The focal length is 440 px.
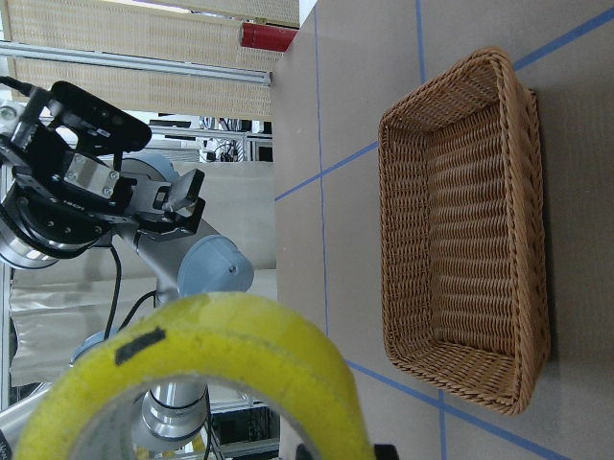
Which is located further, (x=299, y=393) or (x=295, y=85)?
(x=295, y=85)

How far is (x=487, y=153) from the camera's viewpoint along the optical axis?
49.4 cm

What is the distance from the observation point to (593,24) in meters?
0.39

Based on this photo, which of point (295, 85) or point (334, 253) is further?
point (295, 85)

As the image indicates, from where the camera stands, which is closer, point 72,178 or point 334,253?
point 72,178

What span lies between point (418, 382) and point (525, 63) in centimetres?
44.9

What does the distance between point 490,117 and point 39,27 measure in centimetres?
165.9

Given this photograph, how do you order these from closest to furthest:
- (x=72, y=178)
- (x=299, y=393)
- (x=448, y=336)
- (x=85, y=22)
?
(x=299, y=393), (x=72, y=178), (x=448, y=336), (x=85, y=22)

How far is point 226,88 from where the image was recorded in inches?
73.84

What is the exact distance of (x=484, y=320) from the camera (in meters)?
0.51

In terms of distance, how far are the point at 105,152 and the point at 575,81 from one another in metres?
0.44

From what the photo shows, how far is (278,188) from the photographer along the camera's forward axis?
1344 mm

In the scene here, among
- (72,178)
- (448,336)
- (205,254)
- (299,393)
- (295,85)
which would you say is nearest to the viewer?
(299,393)

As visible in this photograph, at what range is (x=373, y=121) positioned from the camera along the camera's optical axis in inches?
30.38

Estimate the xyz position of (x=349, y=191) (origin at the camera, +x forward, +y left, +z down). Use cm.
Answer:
(87.0, -8.3, -7.3)

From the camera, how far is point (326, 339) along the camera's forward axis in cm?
15.4

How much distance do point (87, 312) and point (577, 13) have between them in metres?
1.81

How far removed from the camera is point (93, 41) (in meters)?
1.61

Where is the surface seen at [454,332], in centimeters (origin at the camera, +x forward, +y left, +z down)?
(55.9, -18.6, 13.1)

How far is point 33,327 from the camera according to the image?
65.83 inches

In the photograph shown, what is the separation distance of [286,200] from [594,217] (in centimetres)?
93.4

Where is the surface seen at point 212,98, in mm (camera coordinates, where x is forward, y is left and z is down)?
(1873, 401, -552)

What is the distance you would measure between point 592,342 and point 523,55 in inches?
11.56
